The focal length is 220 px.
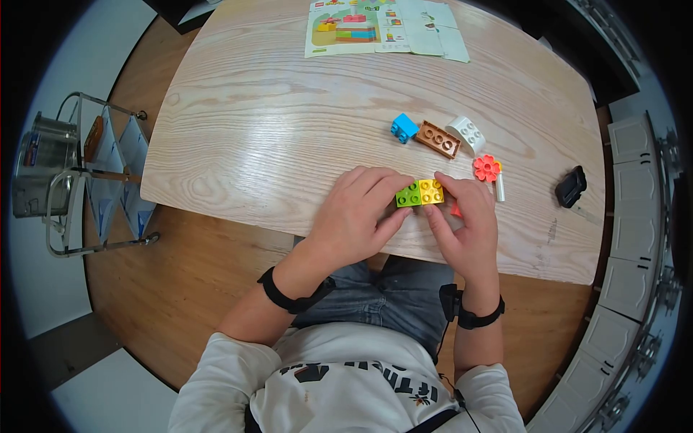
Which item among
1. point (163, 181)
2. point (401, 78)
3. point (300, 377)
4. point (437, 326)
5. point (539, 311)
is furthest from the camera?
point (539, 311)

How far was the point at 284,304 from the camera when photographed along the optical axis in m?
0.276

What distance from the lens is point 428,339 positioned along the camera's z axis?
41.9 centimetres

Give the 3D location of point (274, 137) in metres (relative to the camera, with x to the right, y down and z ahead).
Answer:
(-0.113, -0.137, 0.301)

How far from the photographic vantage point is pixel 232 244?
3.549ft

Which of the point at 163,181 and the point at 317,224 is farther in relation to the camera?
the point at 163,181

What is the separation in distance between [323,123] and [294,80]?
0.325 feet

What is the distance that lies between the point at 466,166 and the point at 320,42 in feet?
1.055

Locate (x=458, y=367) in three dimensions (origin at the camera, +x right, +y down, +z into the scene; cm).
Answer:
(20.4, 26.1, 32.3)

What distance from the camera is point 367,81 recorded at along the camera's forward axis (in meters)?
0.287

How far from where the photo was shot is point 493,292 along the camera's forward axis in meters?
0.250

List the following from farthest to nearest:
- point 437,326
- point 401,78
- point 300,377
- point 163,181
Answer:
point 437,326, point 163,181, point 401,78, point 300,377

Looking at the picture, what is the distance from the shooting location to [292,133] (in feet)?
0.983

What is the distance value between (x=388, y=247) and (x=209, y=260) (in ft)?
3.931

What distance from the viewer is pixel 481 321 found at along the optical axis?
27.2 cm

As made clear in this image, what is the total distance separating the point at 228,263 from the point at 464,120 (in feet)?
4.097

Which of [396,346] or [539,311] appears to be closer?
[396,346]

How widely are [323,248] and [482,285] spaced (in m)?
0.212

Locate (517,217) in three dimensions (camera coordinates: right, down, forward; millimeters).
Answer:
(271, -19, 287)

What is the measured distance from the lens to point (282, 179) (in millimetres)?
304

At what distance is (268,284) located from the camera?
0.904 ft

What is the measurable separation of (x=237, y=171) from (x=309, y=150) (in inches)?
4.73

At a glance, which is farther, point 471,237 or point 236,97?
point 236,97
